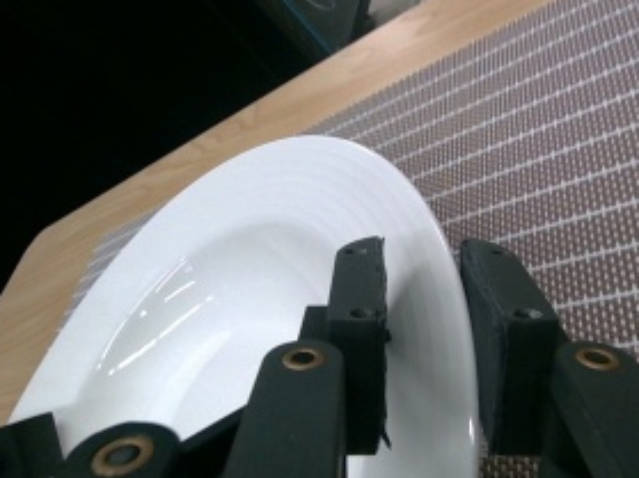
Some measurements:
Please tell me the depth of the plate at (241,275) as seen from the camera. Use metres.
roughly 0.194 m
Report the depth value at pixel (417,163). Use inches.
roughly 7.4 in
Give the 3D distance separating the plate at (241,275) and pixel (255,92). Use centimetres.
roughly 123.1 cm
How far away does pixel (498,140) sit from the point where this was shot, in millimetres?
roughly 166 mm
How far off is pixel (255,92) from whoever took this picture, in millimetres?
roughly 1351 mm
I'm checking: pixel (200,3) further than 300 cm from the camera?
no
